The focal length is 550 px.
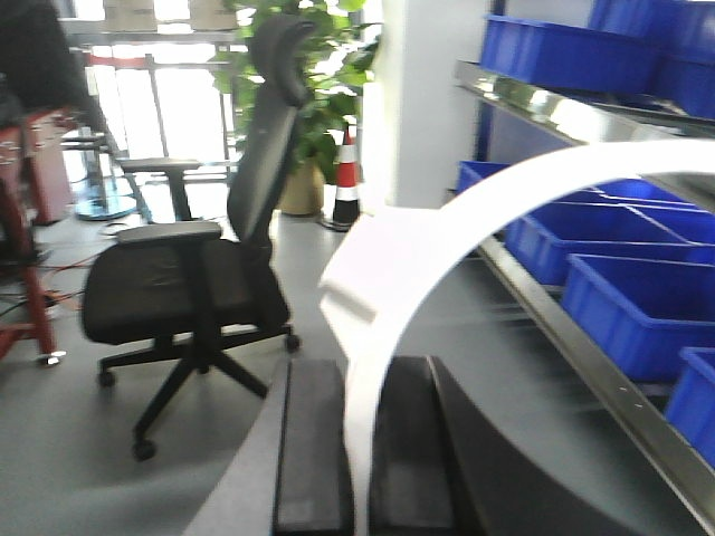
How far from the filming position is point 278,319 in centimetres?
149.3

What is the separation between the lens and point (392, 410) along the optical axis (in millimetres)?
89

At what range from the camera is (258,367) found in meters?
1.82

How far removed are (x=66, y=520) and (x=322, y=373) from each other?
1.54 metres

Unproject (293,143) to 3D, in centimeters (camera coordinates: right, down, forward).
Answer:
(-16.3, -27.2, 140.5)

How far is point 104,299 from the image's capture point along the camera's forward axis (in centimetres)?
148.0

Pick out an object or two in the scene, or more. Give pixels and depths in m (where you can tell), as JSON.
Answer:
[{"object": "similar white curved pipe", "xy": [413, 257], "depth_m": 0.095}, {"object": "potted plant", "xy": [325, 67]}]

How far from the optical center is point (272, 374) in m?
1.80

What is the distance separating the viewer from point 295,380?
0.317ft

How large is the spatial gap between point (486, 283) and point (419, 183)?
531 millimetres

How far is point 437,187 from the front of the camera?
247.0 centimetres

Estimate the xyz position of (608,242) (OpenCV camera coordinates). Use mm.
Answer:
(708, -21, 1570)

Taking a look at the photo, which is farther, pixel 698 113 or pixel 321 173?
pixel 321 173

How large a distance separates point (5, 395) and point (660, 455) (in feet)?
5.91

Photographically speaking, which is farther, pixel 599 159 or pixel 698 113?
pixel 698 113

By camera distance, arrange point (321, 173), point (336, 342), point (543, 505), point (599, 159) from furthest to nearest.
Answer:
point (321, 173)
point (336, 342)
point (599, 159)
point (543, 505)

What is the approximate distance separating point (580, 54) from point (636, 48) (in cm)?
18.2

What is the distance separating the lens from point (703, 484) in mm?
977
